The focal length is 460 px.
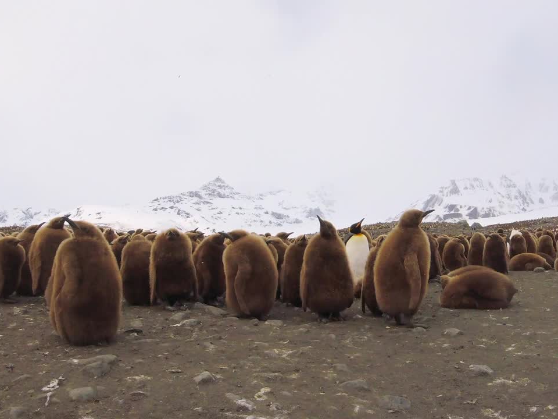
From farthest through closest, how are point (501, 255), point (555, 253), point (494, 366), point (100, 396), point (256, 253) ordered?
point (555, 253) → point (501, 255) → point (256, 253) → point (494, 366) → point (100, 396)

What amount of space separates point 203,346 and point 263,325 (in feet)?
4.14

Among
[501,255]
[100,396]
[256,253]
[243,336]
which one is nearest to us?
[100,396]

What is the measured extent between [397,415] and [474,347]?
7.07 feet

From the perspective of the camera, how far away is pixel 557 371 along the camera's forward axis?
14.1ft

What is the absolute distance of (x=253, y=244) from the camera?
679 cm

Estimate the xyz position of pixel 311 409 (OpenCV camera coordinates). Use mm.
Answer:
(253, 1552, 3579)

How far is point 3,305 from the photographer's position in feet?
23.1

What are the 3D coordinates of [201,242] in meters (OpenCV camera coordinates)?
(-1.37, 0.59, 8.31)

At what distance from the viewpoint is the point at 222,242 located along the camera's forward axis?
815 cm

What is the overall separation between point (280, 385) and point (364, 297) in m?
3.49

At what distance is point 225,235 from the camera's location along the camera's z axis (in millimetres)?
6943

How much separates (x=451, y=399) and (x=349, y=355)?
1352mm

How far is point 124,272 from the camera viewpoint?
7566 millimetres

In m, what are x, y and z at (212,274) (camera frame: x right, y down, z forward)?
(-1.14, 1.12, 8.03)

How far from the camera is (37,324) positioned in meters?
5.94

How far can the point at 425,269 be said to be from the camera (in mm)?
6540

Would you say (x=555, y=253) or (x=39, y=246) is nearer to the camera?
(x=39, y=246)

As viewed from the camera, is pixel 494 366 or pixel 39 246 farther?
pixel 39 246

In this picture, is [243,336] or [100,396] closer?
[100,396]

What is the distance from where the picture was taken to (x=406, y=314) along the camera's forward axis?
6.46 meters

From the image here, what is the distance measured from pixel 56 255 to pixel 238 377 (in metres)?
2.40

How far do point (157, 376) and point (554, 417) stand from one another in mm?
3231
